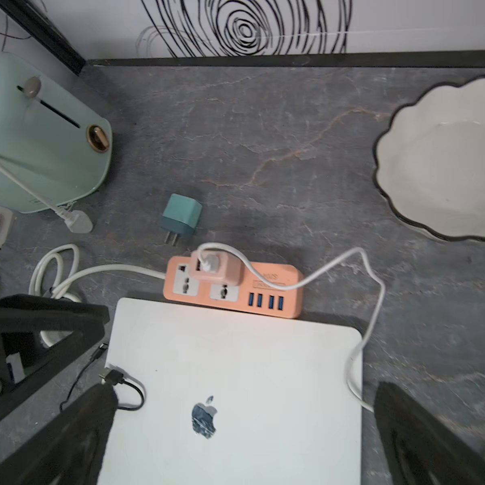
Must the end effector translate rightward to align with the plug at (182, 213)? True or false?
False
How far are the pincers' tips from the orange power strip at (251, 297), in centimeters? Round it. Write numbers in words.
Eighteen centimetres
